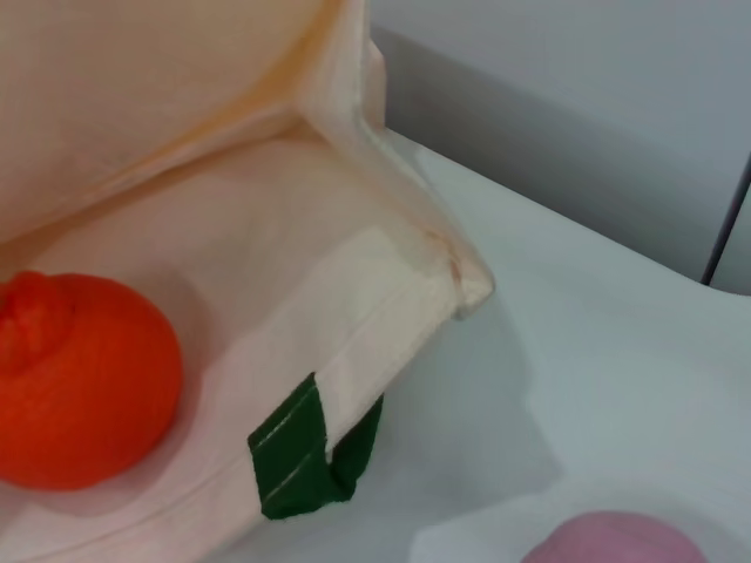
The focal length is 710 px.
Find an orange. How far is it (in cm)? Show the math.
Location: (92, 364)
Edges: (90, 277), (90, 485)
Size in pixels = 485 − 277 = 208 px
Actual size ≈ 8.0 cm
Distance = focal length × actual size ÷ size in pixels = 710 × 8.0 ÷ 208 = 27.3 cm
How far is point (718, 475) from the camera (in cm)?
26.1
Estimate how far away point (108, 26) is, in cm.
26.6
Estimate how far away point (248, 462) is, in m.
0.27
